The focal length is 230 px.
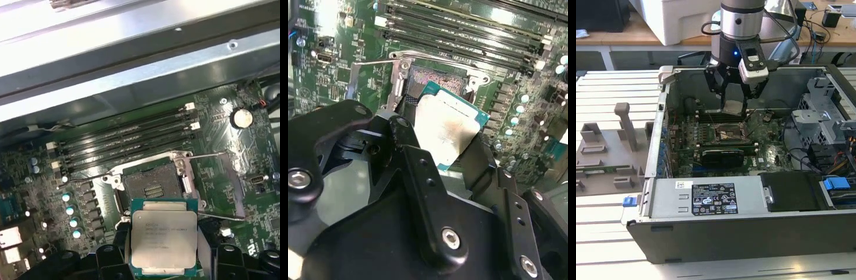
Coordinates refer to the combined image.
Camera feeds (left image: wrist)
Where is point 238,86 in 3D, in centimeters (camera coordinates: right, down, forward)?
(10.8, -5.8, 24.7)

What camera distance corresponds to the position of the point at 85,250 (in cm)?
25.6

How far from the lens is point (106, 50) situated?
0.102 metres

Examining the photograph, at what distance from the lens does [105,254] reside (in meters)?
0.109

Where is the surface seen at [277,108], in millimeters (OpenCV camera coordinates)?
(158, -36, 256)

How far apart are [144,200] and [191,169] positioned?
103 mm

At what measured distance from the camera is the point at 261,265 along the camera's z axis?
10.2 cm

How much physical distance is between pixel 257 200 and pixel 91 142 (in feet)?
0.636

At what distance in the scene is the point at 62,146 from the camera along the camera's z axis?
0.822ft

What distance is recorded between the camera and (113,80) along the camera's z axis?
0.103m

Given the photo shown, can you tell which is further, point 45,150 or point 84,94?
point 45,150

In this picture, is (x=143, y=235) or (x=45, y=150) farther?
(x=45, y=150)

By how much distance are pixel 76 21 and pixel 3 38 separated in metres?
0.089

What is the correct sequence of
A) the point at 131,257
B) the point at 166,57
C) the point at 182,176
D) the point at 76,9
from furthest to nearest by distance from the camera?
the point at 76,9, the point at 182,176, the point at 131,257, the point at 166,57

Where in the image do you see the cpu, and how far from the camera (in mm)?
(162, 236), 149 mm

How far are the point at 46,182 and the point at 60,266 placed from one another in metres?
0.176

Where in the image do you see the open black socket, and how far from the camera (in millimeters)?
(151, 184), 250 millimeters

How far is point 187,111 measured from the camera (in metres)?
0.245

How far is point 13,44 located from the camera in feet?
0.915
